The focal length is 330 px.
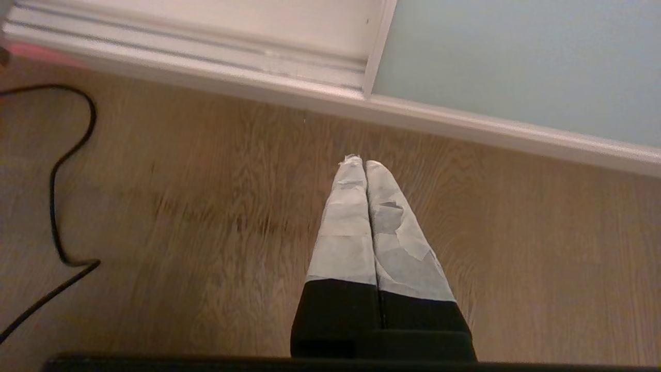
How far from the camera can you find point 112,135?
678 millimetres

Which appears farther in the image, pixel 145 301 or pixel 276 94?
pixel 276 94

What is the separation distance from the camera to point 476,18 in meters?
0.430

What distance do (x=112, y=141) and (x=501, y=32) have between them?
2.376ft

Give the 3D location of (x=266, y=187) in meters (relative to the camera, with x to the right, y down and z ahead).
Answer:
(-0.130, 0.001, 0.668)

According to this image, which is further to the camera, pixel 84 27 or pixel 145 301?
pixel 84 27

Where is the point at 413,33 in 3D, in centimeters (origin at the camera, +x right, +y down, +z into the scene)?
(11.8, -21.8, 47.1)

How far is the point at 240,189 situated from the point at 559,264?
660mm

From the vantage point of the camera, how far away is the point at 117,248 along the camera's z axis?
621mm

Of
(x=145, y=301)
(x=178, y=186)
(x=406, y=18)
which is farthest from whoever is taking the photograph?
(x=178, y=186)

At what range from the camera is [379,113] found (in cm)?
68.8

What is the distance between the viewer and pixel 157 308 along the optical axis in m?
0.598

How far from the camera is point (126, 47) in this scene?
2.160 feet

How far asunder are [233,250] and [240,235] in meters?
0.032

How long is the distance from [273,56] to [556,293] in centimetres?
73.7

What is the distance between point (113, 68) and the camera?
0.700 meters

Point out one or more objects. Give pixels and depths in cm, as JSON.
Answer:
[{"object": "sliding wardrobe door", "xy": [516, 62], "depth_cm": 49.0}]

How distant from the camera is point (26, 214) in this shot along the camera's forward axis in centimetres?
62.7
